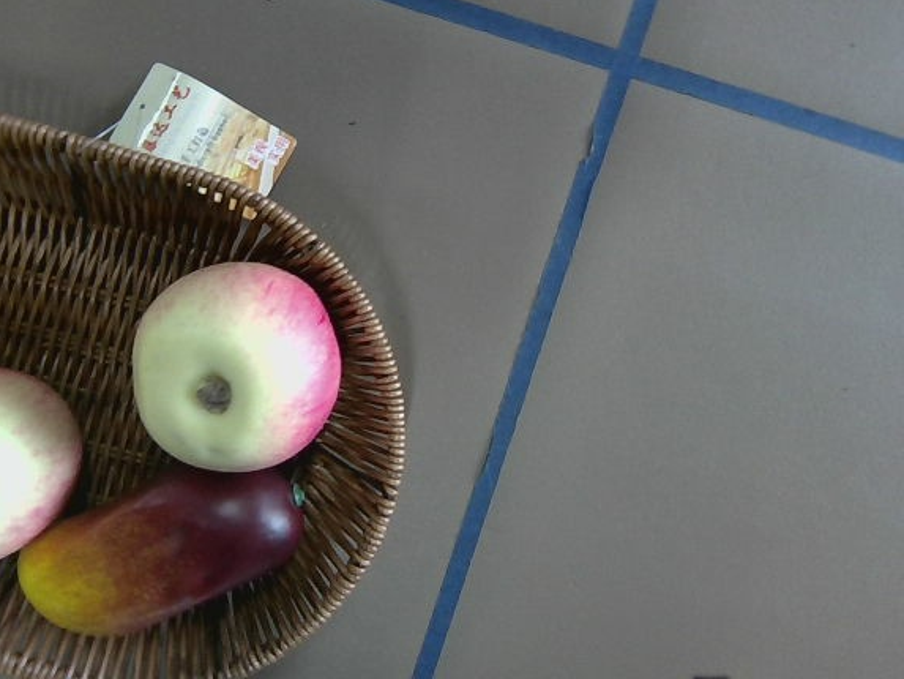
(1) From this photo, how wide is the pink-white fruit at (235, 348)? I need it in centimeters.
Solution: About 7.6 cm.
